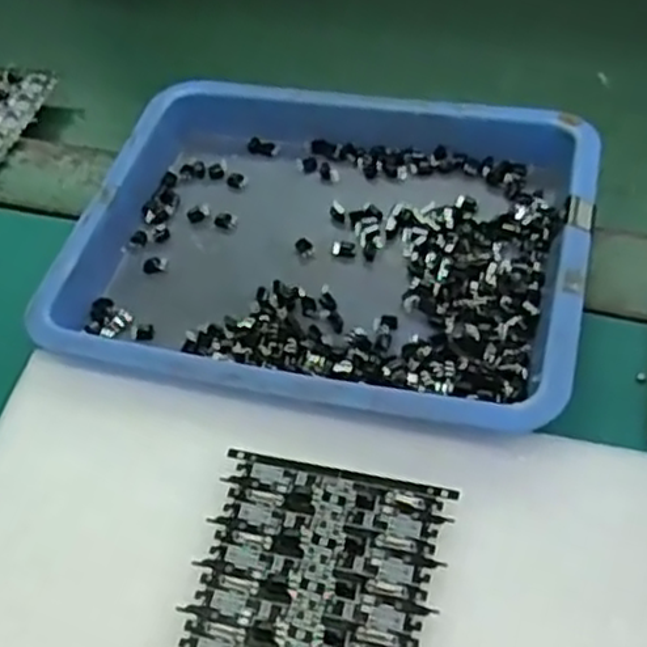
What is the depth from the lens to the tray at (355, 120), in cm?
38.0
